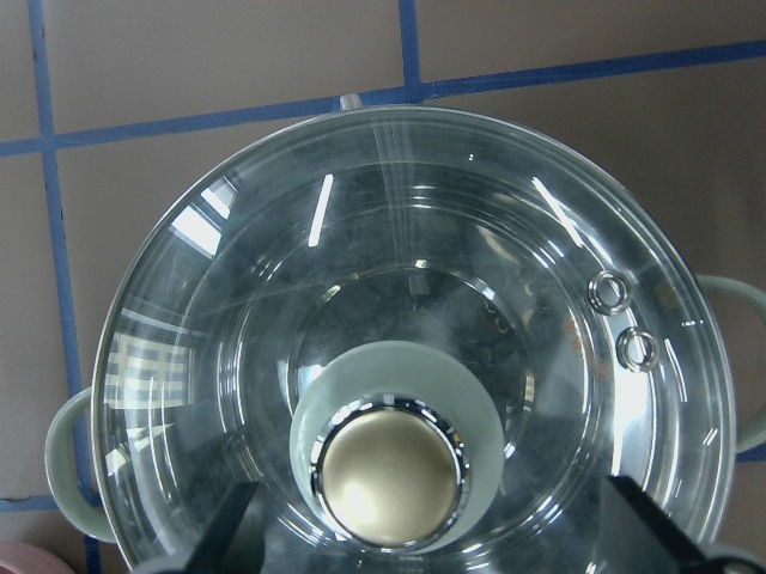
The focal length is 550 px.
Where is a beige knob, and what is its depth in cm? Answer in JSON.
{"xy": [389, 466], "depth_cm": 15.0}
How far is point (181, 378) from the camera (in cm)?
23.2
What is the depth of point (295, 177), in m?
0.221
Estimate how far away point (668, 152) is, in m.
0.324
